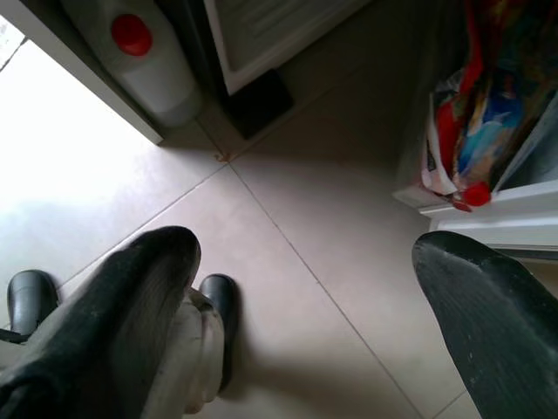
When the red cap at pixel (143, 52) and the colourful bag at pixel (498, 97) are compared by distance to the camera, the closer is the colourful bag.
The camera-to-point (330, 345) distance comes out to 637 millimeters.
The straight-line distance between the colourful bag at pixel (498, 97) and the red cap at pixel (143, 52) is 412 millimeters.
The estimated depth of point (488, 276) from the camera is 70 millimeters.
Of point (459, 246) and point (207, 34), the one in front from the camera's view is point (459, 246).
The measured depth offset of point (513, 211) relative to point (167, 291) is 295 millimeters.
